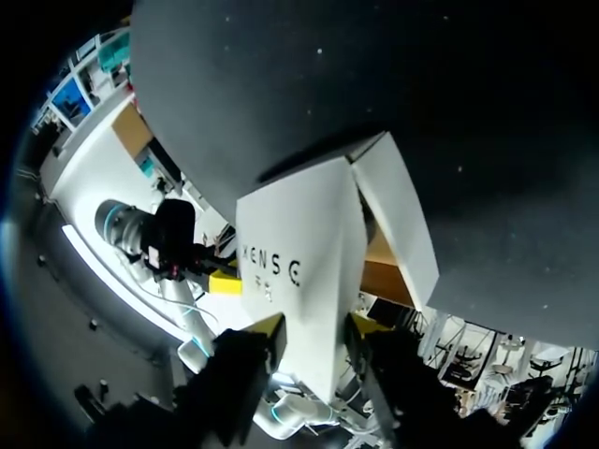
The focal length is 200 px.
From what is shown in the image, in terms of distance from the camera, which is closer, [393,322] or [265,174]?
[265,174]

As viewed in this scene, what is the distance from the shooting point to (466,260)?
0.12 meters

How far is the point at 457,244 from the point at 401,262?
5.4cm

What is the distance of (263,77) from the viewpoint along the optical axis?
0.335ft

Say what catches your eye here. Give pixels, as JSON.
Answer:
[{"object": "lid", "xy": [299, 253]}]

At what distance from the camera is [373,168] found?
8.7 centimetres

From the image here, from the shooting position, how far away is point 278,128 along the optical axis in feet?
0.47

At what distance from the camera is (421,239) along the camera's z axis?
122mm

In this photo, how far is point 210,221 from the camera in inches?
112.46

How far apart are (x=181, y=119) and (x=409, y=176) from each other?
0.36 m

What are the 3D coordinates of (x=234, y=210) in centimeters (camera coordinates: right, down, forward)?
(-20.2, -7.7, 47.3)

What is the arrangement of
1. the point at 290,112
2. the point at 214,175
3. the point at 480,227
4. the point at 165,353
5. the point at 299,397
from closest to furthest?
the point at 480,227 < the point at 290,112 < the point at 214,175 < the point at 299,397 < the point at 165,353

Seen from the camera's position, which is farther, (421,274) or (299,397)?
(299,397)

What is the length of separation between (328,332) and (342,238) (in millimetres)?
58

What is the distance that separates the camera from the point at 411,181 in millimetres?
108

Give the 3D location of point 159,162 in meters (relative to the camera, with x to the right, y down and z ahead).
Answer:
(-0.971, -0.493, 0.886)

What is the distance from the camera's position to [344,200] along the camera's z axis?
3.68 inches

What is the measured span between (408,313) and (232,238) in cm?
175.6
